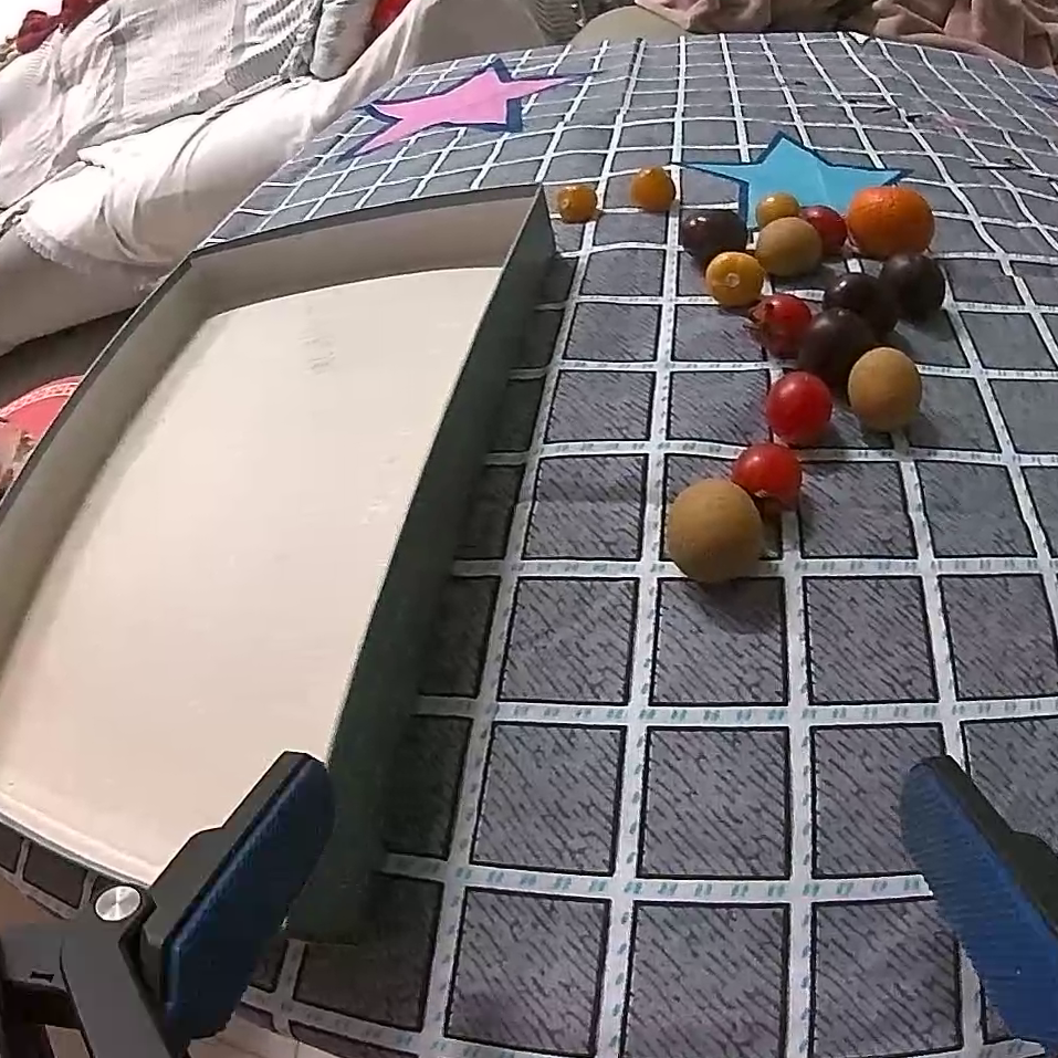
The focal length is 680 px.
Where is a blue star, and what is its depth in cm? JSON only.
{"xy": [794, 168], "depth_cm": 32.2}
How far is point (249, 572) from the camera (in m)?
0.200
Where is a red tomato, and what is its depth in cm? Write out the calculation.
Position in the image: (770, 472)
Opposite edges: (733, 468), (801, 479)
Span in the image = √((801 - 733)² + (479 - 468)²) = 69 px
True span ≈ 2.0 cm
Depth = focal length · true span / span in the image = 680 · 2.0 / 69 = 19.7 cm
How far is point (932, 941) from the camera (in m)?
0.123
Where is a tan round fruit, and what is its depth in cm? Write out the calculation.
Position in the image: (714, 527)
Opposite edges: (700, 481), (725, 580)
Span in the image = √((725 - 700)² + (580 - 481)²) = 102 px
True span ≈ 2.6 cm
Depth = focal length · true span / span in the image = 680 · 2.6 / 102 = 17.3 cm
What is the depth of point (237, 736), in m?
0.168
